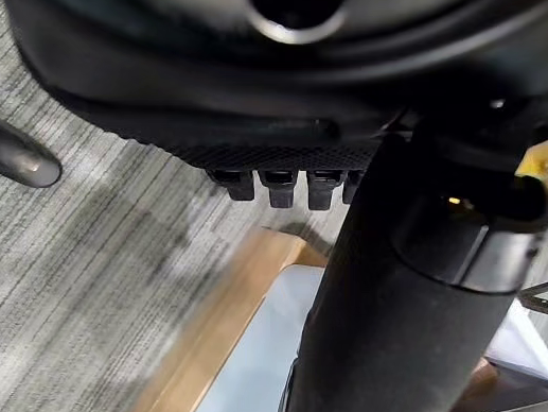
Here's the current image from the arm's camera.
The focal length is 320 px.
Operator: Which would the camera see as farther away: the point at <193, 294> or the point at <363, 313>?
Robot: point at <193, 294>
Operator: So how far away from us is the point at <338, 263> in this picture (centimetres)? Just the number.
Robot: 7.0
Operator: Taking depth into account, what's the distance between the point at <363, 313> and the point at <351, 363> (centimetres)? Just the number.
Robot: 1.2
Operator: In this picture, how far from the camera is the point at <373, 332> (centimetres)? Just the number.
Robot: 6.3
Operator: I wonder if the point at <351, 363> is further away from the camera than the point at <74, 218>.
Robot: No
Operator: What depth does the camera see the point at <391, 410> at (centimetres)? Just the number.
Robot: 6.7
Operator: Next, the distance between the point at <74, 218> and the point at <373, 332>. Use centimetres. Just the number.
Robot: 56.0
Operator: Based on this photo, what's the distance between the point at <391, 410> and the point at <338, 263> (centimetres)? Just the number.
Robot: 3.5
